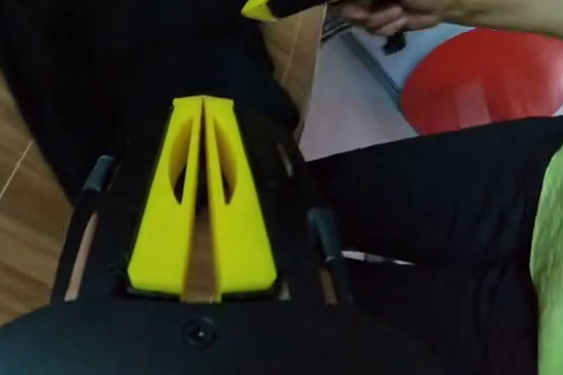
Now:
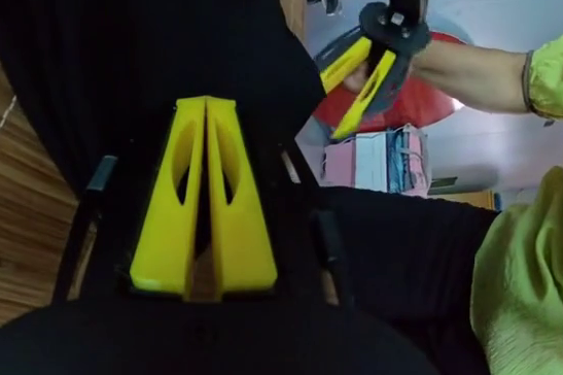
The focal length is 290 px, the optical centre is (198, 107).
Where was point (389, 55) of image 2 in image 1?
moved
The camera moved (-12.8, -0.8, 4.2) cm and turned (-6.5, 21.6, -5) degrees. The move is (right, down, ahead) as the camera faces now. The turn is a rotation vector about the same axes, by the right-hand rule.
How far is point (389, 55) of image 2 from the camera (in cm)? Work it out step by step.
In image 1: it moved, so can't triangulate
Depth ~ 25.5 cm
